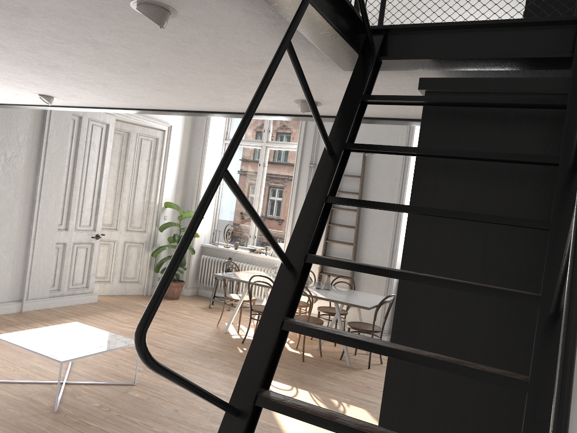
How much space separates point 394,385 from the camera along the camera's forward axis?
6.75ft

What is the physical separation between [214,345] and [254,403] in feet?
15.7

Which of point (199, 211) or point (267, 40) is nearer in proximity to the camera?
point (199, 211)

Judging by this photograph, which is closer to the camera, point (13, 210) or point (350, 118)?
point (350, 118)

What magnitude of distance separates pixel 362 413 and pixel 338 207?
368 centimetres

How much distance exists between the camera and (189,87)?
322 centimetres

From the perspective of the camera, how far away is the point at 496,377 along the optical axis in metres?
1.33

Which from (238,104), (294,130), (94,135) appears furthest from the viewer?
(294,130)

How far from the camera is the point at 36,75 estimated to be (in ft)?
11.6

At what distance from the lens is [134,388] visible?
176 inches

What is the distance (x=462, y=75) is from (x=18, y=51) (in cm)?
244

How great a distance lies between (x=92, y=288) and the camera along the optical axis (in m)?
7.50

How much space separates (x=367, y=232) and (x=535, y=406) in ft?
20.6

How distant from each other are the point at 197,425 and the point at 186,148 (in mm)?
5945

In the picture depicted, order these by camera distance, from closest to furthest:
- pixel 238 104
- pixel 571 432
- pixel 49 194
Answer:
pixel 571 432 < pixel 238 104 < pixel 49 194

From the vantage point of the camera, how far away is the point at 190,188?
29.6 feet

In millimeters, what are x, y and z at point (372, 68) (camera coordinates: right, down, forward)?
(346, -629, 2065)

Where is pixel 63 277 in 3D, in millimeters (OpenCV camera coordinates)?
(-3155, 791, 7021)

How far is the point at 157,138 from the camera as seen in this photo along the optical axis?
27.5 ft

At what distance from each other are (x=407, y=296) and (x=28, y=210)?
579cm

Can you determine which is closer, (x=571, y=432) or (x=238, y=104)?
(x=571, y=432)

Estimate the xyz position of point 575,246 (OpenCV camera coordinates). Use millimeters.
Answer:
(507, 45, 882)

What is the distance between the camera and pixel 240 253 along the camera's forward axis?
8.82m
